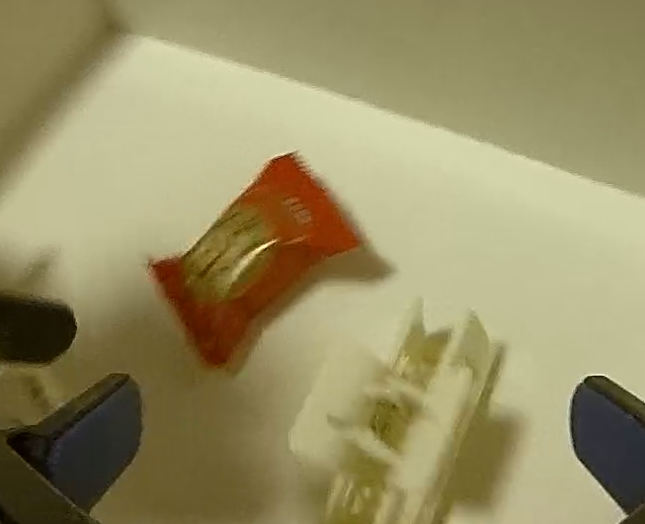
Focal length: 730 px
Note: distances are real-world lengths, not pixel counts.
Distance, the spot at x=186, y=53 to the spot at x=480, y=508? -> 9.0 inches
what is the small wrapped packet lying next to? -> it's next to a white and clear plastic-looking object.
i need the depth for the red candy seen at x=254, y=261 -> 9.3 inches
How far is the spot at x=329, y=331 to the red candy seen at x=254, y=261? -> 1.4 inches
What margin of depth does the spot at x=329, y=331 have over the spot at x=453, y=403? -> 2.3 inches
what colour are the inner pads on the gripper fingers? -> dark blue
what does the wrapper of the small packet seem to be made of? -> it seems to be made of thin, shiny plastic film.
